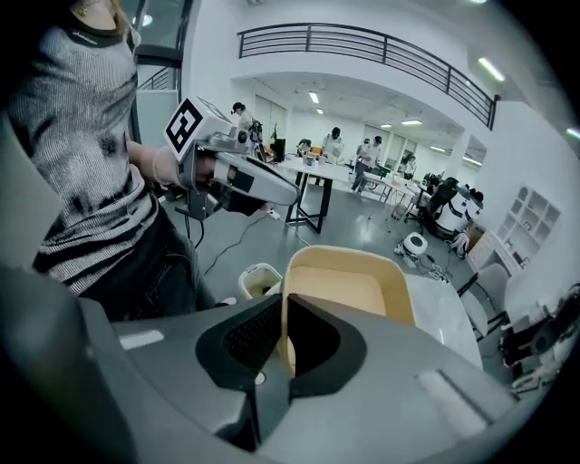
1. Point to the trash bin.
(257, 279)
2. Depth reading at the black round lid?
I can't find the black round lid in this picture.
